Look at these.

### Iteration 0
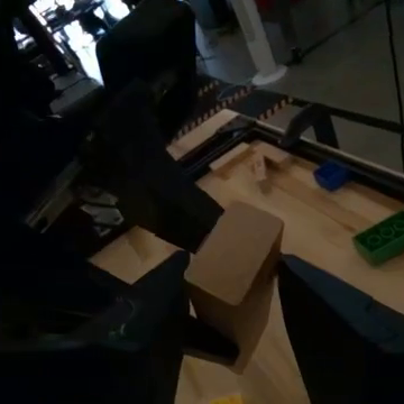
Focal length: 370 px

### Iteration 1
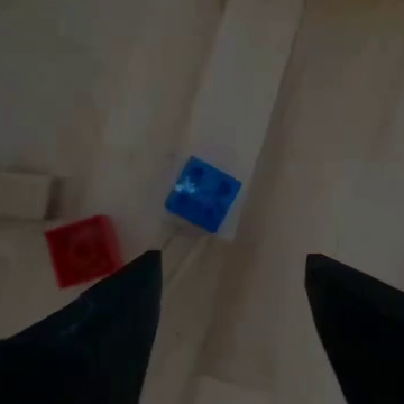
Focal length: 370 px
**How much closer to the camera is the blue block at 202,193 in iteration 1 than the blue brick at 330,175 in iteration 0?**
29.0 cm.

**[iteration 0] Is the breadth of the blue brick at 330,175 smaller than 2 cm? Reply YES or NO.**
NO.

